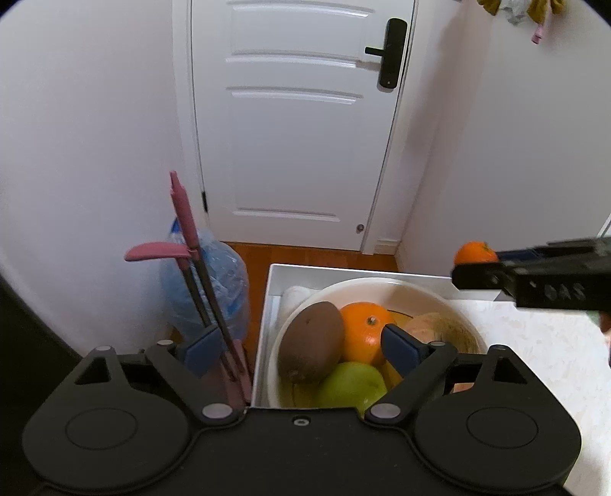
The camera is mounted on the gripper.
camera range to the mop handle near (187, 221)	0.347 m
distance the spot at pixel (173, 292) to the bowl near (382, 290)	0.692 m
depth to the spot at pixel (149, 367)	0.083 m
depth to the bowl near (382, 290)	0.269 m
